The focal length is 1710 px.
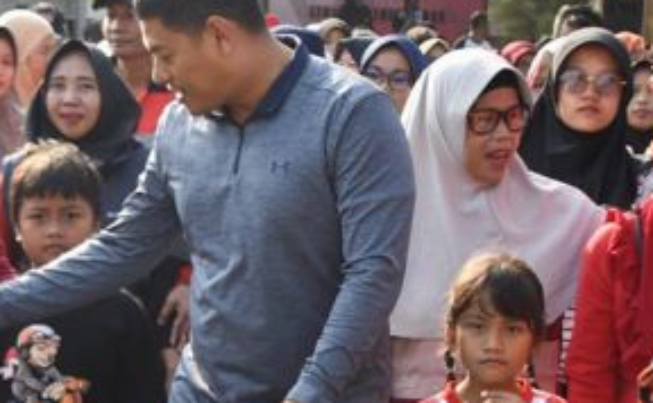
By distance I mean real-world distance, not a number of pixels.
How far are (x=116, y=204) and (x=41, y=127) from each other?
413 millimetres

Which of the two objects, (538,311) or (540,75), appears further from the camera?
(540,75)

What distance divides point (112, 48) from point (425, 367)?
359cm

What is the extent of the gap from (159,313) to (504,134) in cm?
181

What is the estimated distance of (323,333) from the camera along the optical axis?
12.4ft

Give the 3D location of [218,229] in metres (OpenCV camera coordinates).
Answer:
(-0.25, 0.07, 4.01)

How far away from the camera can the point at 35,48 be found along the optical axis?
8188 millimetres

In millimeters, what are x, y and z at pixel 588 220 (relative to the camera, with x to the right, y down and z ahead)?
(708, 55, 4736)

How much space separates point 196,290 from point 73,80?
7.26 feet

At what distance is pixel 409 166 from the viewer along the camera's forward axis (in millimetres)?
3950

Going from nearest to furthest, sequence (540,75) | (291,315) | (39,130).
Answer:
(291,315) < (39,130) < (540,75)

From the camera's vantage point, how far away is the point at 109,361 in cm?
480

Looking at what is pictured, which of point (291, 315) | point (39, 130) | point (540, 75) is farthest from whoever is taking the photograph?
point (540, 75)

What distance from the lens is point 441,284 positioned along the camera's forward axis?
4613 mm

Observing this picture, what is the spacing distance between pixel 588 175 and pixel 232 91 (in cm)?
212

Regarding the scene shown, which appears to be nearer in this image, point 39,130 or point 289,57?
point 289,57

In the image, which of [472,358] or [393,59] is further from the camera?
[393,59]

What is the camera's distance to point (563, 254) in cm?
467

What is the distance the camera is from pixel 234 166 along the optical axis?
3.98 metres

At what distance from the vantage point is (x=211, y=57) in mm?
3916

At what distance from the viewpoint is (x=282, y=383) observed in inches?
156

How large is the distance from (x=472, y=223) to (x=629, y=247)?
538 millimetres

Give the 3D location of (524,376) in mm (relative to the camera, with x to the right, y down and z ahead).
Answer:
(515, 459, 4500)
